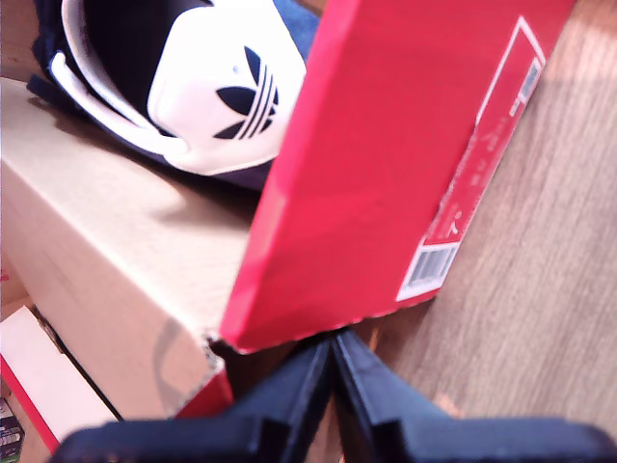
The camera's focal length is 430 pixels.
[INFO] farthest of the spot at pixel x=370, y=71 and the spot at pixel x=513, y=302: spot at pixel x=513, y=302
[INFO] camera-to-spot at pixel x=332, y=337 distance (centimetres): 12
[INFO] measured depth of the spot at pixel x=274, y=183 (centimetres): 8
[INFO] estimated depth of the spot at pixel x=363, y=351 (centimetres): 11
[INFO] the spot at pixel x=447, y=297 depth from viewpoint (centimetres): 18
